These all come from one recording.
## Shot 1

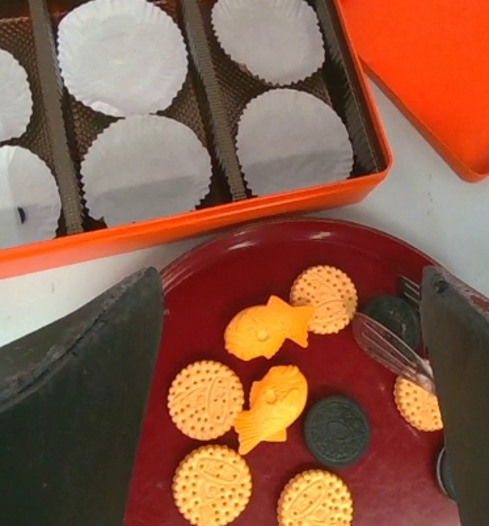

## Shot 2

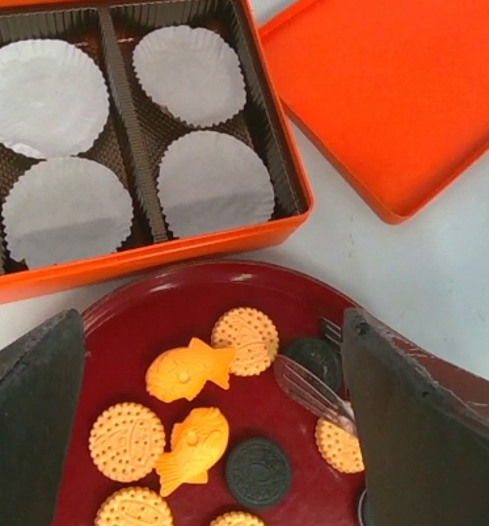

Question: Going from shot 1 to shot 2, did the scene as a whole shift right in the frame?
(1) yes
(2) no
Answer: (2) no

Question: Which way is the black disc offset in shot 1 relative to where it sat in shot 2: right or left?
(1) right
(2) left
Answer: (1) right

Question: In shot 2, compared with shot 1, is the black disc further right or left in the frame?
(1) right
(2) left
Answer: (2) left

